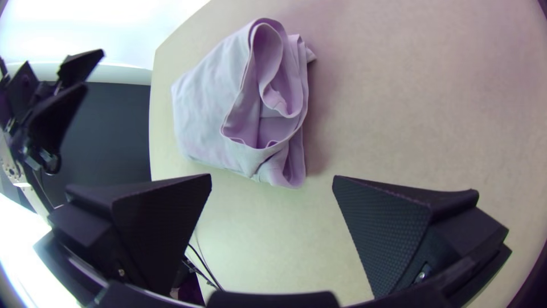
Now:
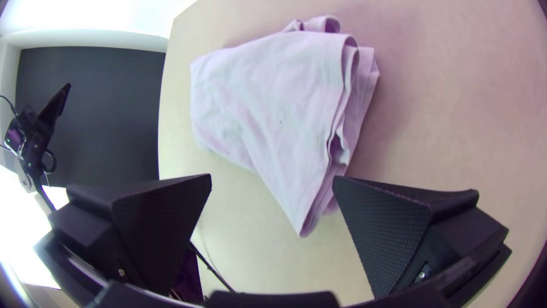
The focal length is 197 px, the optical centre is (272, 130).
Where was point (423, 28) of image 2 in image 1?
[351, 15]
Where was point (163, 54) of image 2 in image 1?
[149, 85]
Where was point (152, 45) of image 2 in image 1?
[139, 78]
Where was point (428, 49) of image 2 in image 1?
[357, 31]
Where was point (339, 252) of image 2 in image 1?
[314, 234]
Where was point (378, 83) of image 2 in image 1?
[318, 70]
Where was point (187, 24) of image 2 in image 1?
[167, 52]
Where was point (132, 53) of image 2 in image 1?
[119, 85]
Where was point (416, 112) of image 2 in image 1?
[354, 85]
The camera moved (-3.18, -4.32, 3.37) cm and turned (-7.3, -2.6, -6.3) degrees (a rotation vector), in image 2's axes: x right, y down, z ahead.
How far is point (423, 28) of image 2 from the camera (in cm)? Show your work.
In image 1: (351, 15)
Lens distortion: too large to triangulate
Depth ≈ 12.7 cm
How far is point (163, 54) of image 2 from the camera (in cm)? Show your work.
In image 1: (149, 85)
Lens distortion: too large to triangulate
Depth ≈ 144.5 cm
